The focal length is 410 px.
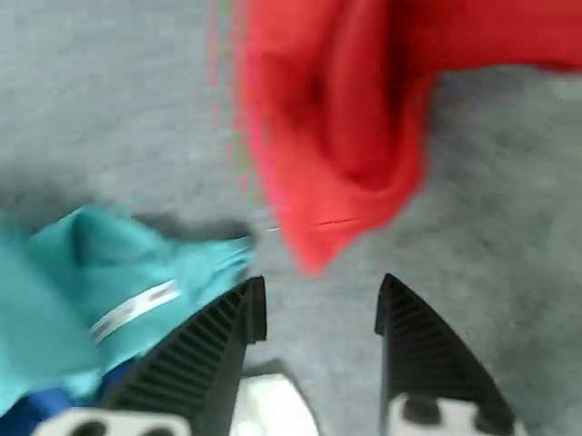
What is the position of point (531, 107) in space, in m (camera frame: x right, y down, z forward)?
(0.120, -0.055, 0.204)

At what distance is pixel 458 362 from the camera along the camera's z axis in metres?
0.089

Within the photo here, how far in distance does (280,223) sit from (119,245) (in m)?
0.092

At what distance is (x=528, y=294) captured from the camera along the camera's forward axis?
0.217 meters

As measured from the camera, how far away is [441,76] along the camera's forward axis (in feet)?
0.681

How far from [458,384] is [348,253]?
0.470ft

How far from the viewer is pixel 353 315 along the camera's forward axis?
0.230m

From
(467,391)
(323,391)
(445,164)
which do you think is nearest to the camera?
(467,391)

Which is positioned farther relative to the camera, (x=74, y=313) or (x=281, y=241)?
(x=281, y=241)

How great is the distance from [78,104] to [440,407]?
23.7 centimetres

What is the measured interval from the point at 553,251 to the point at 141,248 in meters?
0.218

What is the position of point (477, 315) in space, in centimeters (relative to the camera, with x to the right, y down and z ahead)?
(10.1, 5.2, 22.2)

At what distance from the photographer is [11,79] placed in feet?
0.775

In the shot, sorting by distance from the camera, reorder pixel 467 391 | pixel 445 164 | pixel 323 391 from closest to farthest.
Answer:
pixel 467 391, pixel 445 164, pixel 323 391

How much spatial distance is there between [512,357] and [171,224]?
0.202 meters

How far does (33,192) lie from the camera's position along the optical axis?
244 millimetres

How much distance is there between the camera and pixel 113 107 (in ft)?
0.755

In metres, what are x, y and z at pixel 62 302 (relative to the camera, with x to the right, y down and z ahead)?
(-0.107, 0.039, 0.193)

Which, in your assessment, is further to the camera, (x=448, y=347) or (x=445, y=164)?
(x=445, y=164)

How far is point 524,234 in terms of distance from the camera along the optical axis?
0.213 m

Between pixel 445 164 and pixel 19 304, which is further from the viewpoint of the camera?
pixel 445 164

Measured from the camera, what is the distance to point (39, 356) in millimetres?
170

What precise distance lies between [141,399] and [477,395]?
0.066m
